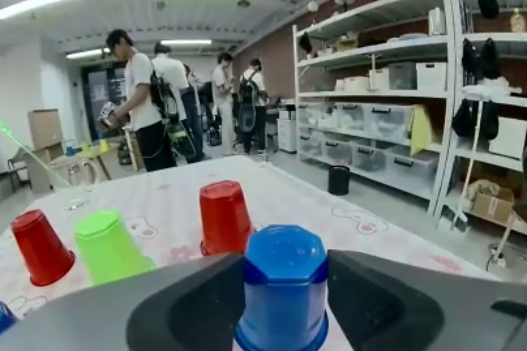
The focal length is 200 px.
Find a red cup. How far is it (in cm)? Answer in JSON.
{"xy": [225, 215], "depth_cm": 19.7}
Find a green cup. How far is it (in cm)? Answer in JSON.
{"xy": [108, 251], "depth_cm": 13.4}
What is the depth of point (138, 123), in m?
1.33
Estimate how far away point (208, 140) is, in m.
4.41
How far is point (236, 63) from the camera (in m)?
5.93
